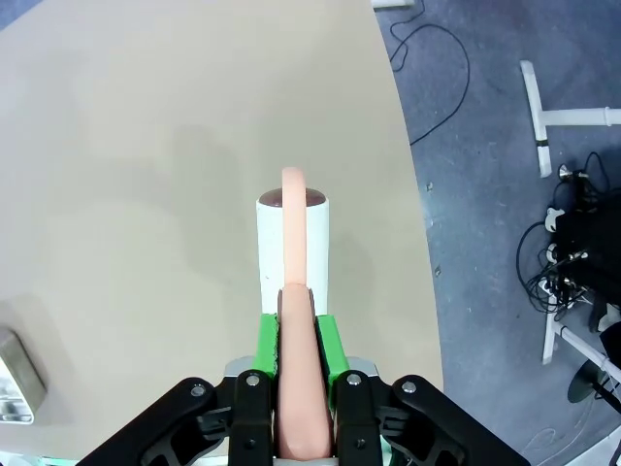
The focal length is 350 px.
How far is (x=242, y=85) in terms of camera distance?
11.59 inches

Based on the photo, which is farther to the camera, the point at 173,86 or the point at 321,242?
the point at 173,86

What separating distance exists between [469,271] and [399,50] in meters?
0.842

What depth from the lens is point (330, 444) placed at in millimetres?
92

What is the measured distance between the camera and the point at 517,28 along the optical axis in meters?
1.036

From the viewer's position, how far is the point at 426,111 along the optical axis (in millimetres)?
1102

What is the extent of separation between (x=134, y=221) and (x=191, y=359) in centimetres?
16.0

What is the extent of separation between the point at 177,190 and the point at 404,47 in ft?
3.435

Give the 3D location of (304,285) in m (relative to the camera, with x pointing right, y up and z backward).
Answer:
(-0.003, -0.021, -0.159)

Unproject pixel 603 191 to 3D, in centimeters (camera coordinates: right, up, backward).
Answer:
(134.9, 22.0, -122.0)

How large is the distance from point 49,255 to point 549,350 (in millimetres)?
1901

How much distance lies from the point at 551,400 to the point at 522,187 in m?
1.265

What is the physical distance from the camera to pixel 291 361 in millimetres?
117

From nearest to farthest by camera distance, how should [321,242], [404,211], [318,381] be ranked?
[318,381], [321,242], [404,211]

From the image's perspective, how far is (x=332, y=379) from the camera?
4.30 inches

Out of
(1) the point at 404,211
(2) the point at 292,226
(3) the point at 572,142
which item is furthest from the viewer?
(3) the point at 572,142

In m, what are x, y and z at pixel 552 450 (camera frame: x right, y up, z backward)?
(1.622, -1.423, -1.654)

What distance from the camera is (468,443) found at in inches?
3.01

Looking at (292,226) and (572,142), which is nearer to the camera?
(292,226)

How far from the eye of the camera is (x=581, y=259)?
3.601 feet

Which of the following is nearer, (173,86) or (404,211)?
(173,86)

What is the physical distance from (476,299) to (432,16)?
1.087 metres

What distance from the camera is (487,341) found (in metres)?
1.344
